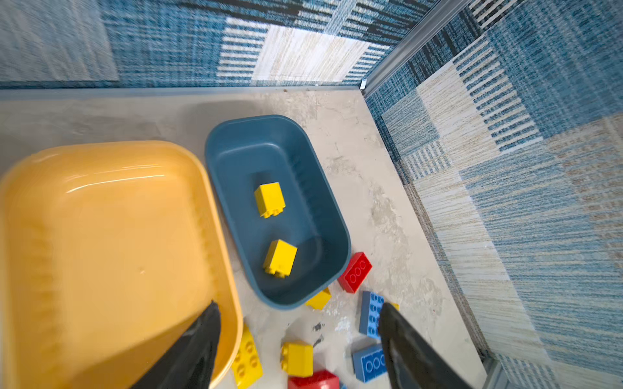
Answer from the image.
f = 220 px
Which half of the photo could you skip when looking for the part of the yellow-orange plastic tub seen at (115,268), right or left?
Answer:
right
For the yellow-orange plastic tub seen at (115,268) to come early in a sideways sweep across the picture, which side should the sweep start on, left or right?
Answer:
left
